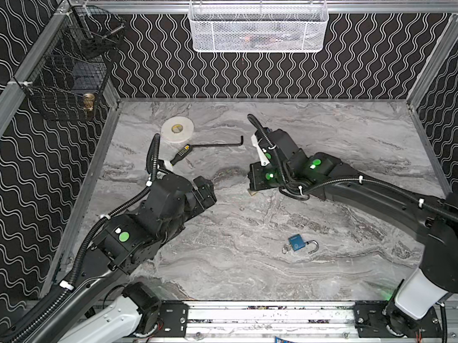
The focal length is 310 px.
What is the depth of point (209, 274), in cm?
82.9
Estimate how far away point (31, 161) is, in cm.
79.4
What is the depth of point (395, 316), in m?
0.662
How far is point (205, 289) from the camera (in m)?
0.806
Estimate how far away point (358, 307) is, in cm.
76.8
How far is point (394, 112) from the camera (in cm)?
119.2
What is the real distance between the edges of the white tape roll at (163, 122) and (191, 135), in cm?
11.7
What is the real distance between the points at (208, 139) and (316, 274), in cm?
54.8
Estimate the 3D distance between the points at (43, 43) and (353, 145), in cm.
97.9
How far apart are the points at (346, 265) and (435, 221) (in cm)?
44.9
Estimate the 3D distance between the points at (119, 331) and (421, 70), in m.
1.205
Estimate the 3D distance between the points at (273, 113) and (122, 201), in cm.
60.0
